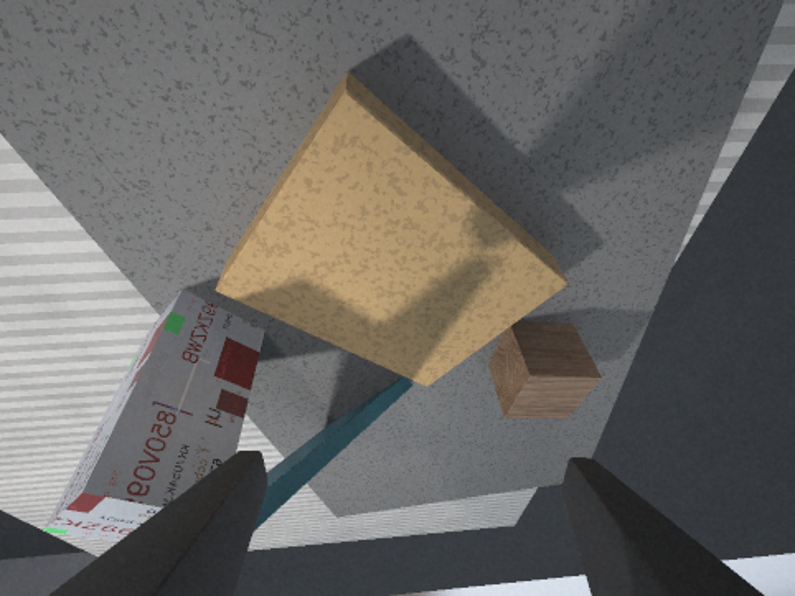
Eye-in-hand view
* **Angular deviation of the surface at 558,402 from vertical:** 90 degrees
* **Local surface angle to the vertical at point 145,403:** 0 degrees
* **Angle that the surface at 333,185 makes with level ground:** 0 degrees
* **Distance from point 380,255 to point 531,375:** 4.4 inches
